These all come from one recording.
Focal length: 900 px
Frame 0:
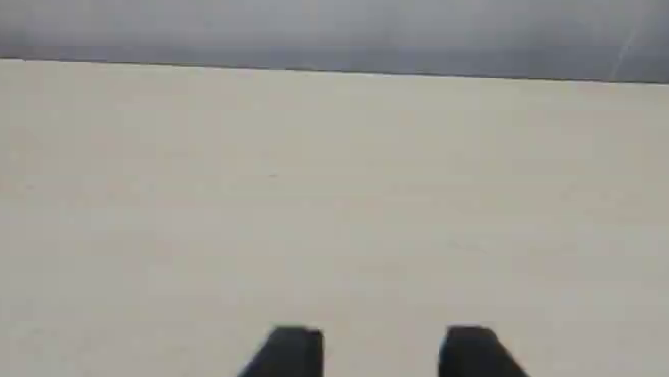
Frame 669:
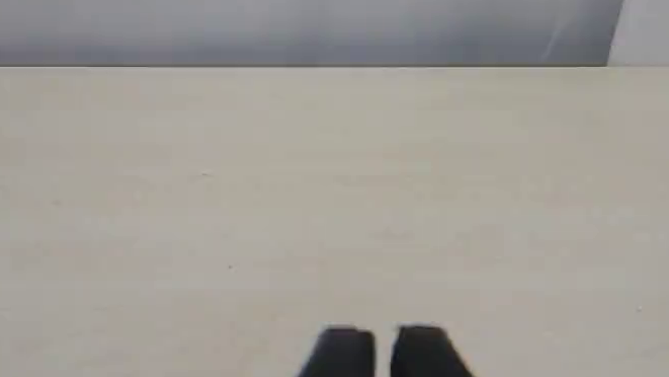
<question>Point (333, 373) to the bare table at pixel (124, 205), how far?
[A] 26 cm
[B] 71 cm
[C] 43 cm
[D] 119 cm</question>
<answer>[C] 43 cm</answer>
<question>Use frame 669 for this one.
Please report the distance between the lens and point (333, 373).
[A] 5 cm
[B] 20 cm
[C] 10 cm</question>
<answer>[C] 10 cm</answer>
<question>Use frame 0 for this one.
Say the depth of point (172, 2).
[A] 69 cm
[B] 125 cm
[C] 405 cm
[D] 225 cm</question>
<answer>[A] 69 cm</answer>
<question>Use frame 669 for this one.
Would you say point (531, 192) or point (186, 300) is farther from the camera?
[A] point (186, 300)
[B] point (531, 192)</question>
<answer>[B] point (531, 192)</answer>
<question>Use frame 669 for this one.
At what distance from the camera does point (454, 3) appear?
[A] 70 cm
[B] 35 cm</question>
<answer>[A] 70 cm</answer>
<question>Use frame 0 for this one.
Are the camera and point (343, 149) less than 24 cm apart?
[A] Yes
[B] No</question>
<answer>[B] No</answer>
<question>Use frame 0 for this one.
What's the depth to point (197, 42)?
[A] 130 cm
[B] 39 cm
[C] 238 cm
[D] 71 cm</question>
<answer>[D] 71 cm</answer>
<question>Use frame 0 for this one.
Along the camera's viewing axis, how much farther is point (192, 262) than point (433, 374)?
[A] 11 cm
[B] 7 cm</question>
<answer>[B] 7 cm</answer>
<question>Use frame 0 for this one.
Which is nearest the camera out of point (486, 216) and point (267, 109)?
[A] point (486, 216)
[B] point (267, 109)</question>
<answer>[A] point (486, 216)</answer>
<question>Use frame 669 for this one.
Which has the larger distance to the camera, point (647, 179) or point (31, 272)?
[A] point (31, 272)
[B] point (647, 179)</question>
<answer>[B] point (647, 179)</answer>
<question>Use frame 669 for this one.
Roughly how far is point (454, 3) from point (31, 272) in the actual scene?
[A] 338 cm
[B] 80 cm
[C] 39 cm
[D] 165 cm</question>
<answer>[C] 39 cm</answer>
